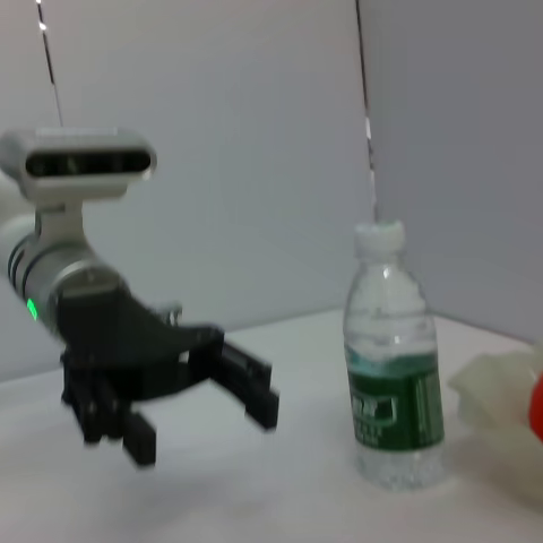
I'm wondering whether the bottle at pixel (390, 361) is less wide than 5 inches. yes
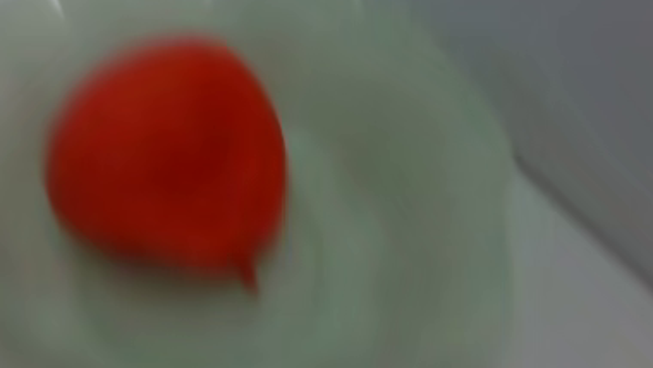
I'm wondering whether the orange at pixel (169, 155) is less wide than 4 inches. yes
